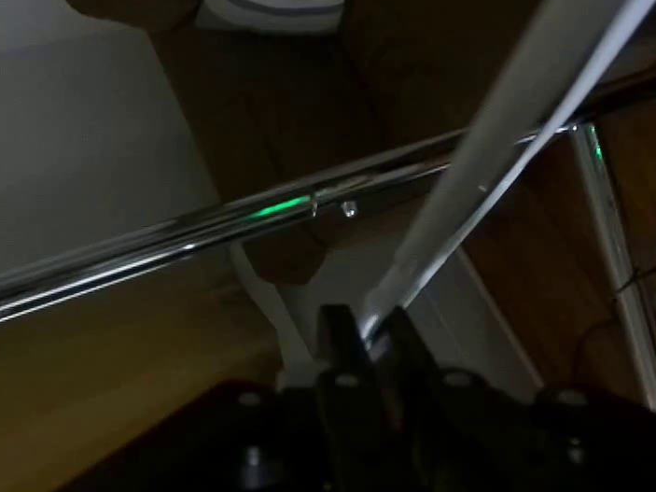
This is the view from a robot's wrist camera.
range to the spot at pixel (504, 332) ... 1.92 m
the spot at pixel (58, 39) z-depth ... 1.72 m
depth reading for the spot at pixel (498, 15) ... 1.08 m
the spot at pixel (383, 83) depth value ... 1.35 m
